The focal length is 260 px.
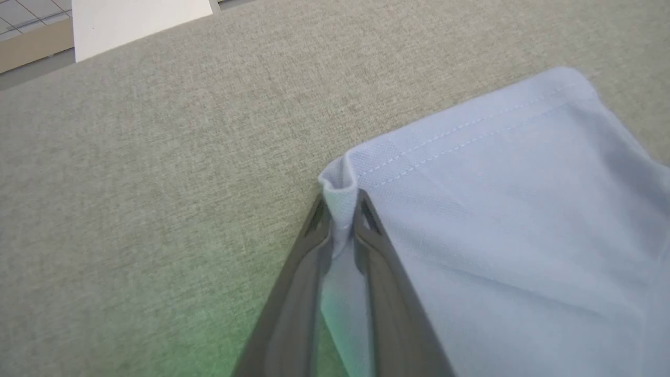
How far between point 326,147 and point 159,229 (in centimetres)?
6.6

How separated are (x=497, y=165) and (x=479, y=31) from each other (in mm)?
64

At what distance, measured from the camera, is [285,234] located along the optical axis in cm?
8.5

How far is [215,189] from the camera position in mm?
91

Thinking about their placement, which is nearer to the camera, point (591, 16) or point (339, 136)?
point (339, 136)

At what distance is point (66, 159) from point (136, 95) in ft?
0.122

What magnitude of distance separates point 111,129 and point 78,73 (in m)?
0.042

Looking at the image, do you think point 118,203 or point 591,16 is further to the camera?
point 591,16

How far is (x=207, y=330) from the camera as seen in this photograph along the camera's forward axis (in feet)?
0.254

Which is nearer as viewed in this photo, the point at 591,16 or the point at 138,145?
the point at 138,145

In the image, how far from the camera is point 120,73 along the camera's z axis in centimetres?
11.1

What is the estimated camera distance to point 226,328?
77mm

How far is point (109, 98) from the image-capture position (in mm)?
106

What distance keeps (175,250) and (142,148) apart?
4.4 centimetres

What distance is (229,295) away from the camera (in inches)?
3.16

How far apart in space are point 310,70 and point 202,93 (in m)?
0.046

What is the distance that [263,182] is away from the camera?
92 mm

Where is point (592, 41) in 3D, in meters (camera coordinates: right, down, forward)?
(0.122, -0.065, 0.112)

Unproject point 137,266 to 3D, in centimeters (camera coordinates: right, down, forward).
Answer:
(-6.6, 2.9, 8.3)

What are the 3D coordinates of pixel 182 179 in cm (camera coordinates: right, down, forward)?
(-5.6, 0.0, 9.2)

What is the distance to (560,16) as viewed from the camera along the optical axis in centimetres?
11.7
